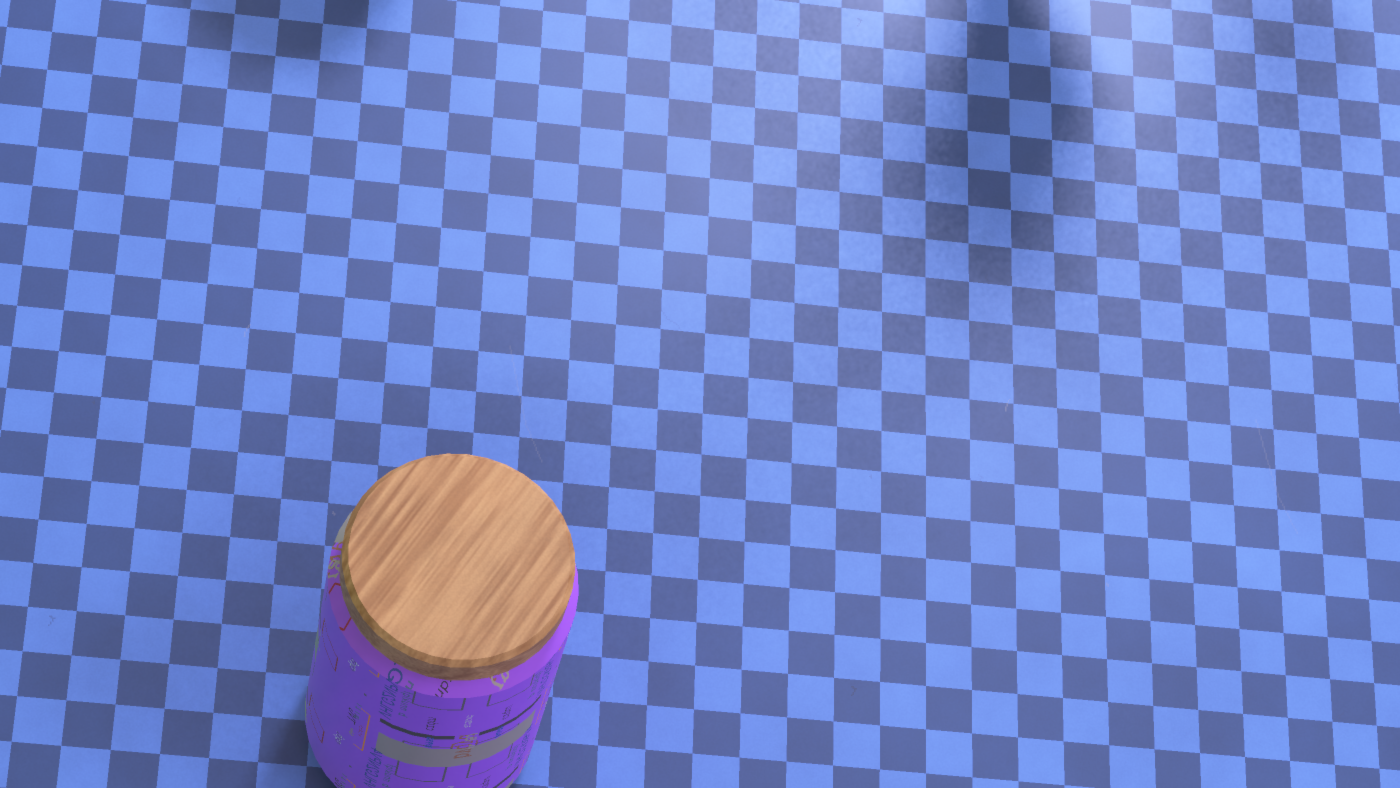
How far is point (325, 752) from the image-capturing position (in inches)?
51.43

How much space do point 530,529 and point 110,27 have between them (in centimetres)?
34.6

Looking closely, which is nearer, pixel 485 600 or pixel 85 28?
pixel 485 600

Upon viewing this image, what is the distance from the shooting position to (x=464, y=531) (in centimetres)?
121.9

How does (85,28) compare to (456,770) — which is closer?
(456,770)

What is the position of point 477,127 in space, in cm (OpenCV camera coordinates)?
(-8.8, -10.5, 145.9)

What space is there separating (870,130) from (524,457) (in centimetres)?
20.9

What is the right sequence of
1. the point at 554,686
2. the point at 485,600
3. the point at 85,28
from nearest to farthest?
1. the point at 485,600
2. the point at 554,686
3. the point at 85,28

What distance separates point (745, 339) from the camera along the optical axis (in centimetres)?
143.5

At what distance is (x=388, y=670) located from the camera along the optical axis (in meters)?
1.212

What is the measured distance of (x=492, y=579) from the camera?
47.76 inches

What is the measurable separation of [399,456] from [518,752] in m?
0.146

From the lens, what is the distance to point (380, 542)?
1.213 m

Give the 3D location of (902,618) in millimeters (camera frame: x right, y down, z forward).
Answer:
(76, 85, 1391)

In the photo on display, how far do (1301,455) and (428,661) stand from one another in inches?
16.39

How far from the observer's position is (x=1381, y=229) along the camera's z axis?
1.505 meters

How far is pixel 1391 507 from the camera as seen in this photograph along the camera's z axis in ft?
4.747
